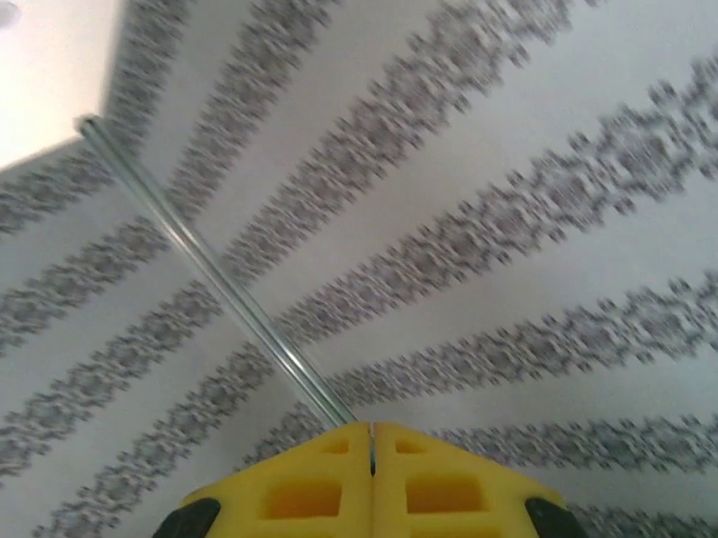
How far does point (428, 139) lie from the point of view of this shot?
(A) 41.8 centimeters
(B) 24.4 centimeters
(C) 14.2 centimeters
A
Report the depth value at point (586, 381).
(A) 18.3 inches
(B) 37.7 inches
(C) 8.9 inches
A
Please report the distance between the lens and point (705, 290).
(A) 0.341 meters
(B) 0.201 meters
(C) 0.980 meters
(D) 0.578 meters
A
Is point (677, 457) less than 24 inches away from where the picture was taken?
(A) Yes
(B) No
A
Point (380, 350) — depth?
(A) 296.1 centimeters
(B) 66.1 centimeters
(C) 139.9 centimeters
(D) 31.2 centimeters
B
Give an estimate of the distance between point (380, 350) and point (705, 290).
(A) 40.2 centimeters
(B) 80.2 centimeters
A
